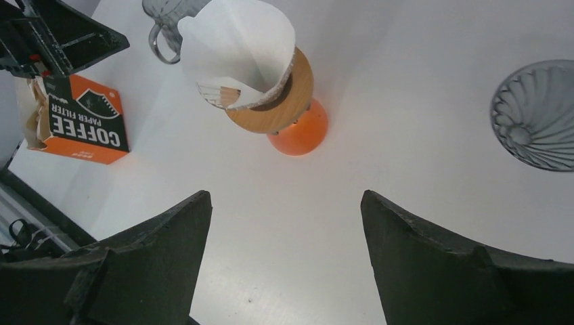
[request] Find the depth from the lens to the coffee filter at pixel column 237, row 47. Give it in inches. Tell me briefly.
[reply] Around 10 in.
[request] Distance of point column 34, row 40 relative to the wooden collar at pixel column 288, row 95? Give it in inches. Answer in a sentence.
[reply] That's roughly 9 in.
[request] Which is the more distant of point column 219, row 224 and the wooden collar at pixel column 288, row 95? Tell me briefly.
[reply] Probably point column 219, row 224.
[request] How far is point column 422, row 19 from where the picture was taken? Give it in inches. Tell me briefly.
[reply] Maybe 16 in.
